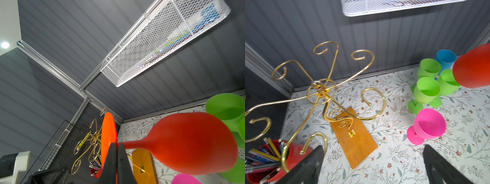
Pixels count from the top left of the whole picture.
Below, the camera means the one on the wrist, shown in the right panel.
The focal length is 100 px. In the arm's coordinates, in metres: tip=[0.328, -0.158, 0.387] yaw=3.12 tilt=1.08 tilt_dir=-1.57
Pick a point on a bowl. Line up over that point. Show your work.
Bowl: pixel (486, 63)
Where the gripper would land: (377, 166)
Gap right in the image ≈ 0.201 m
Gap up in the image ≈ 0.127 m
Image right, in the arm's axes = (cos(yaw), sin(yaw)) = (cos(3.12), sin(3.12)) = (-1.000, 0.022)
Image up, in the arm's axes = (-sin(yaw), cos(yaw)) = (-0.022, -1.000)
Move = gap right × image right + gap up × image up = 0.201 × (-1.000, 0.022) + 0.127 × (-0.022, -1.000) = (-0.204, -0.123) m
New position = tip + move = (0.328, -0.158) + (-0.204, -0.123) = (0.124, -0.281) m
Distance to move = √((-0.204)² + (-0.123)²) = 0.238 m
Lined up to begin with (within 0.02 m)? 0.238 ≥ 0.02, so no
